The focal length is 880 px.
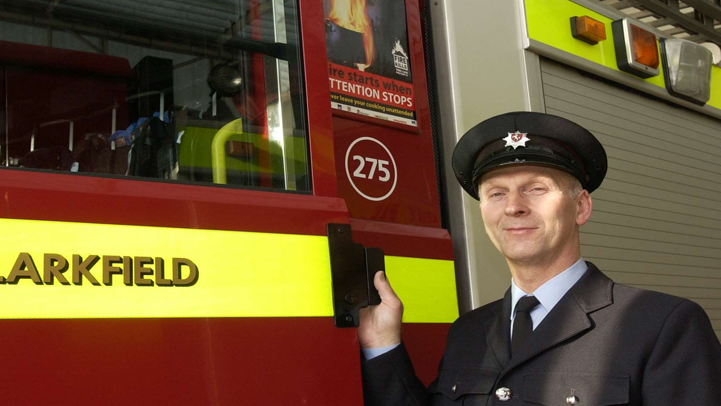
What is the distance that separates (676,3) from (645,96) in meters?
1.24

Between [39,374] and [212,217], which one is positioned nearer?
[39,374]

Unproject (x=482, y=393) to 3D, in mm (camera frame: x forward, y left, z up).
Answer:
(1645, -228, -356)

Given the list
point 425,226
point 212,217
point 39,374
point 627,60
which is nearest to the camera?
point 39,374

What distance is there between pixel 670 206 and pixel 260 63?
5.77 ft

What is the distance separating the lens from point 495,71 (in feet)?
7.76

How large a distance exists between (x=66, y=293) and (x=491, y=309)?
2.92ft

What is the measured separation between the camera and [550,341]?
1.57 metres

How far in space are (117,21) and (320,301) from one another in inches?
24.5

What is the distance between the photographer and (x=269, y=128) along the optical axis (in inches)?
64.2

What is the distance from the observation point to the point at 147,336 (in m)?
1.33

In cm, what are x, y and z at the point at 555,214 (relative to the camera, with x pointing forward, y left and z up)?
(163, -36, -2)

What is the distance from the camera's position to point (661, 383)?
143 centimetres

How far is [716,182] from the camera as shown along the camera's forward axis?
3.19 m

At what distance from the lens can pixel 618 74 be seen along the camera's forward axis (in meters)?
2.79

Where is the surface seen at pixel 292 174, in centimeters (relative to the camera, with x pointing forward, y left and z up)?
(161, 12, 5)

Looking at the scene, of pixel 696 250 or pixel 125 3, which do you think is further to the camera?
pixel 696 250

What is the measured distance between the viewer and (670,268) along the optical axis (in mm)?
2804

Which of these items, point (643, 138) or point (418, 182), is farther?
point (643, 138)

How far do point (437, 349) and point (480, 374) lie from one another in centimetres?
29

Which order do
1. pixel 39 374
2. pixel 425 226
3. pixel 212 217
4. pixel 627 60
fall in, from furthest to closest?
pixel 627 60 → pixel 425 226 → pixel 212 217 → pixel 39 374

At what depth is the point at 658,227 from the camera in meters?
2.80

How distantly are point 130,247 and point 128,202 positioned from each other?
0.07 m
